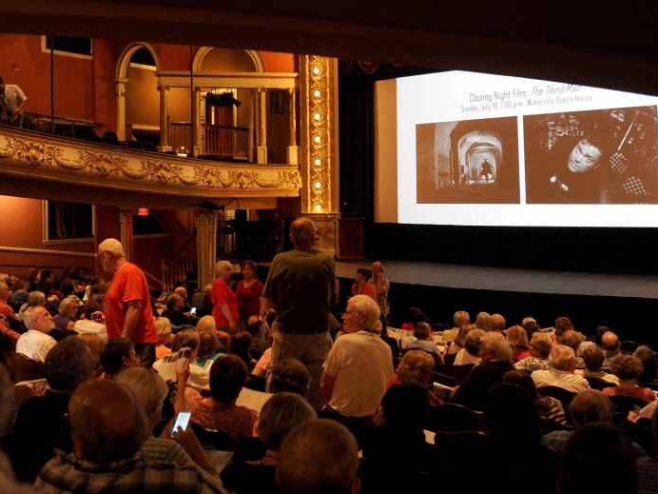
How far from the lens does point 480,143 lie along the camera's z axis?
14736 millimetres

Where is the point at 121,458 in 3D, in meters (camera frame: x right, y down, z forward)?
(-0.51, 0.52, 1.77)

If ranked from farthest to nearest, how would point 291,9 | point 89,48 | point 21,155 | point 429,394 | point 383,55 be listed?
point 89,48, point 21,155, point 429,394, point 383,55, point 291,9

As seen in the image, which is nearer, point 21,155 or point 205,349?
point 205,349

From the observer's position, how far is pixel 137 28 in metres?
3.00

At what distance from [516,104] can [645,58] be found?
1126 cm

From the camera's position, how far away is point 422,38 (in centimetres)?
303

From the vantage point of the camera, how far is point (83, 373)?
2.88 meters

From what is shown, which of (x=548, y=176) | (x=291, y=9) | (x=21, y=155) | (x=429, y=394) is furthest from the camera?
(x=548, y=176)

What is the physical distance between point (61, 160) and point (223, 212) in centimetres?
520

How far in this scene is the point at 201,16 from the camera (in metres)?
2.88

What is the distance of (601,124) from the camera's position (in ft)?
43.1

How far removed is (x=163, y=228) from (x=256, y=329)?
42.1 feet

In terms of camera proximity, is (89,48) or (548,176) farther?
(89,48)

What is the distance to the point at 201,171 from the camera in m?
14.9

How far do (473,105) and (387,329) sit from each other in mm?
7396

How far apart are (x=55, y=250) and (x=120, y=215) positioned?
5.42ft

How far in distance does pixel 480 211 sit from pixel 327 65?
4937mm

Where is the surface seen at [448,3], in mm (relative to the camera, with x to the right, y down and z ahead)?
(430, -880, 2644)

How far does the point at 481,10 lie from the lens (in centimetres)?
271

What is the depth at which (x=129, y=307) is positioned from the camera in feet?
15.0

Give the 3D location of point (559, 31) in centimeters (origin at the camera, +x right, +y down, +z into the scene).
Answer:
(91, -85, 291)

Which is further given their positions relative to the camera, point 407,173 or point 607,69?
point 407,173
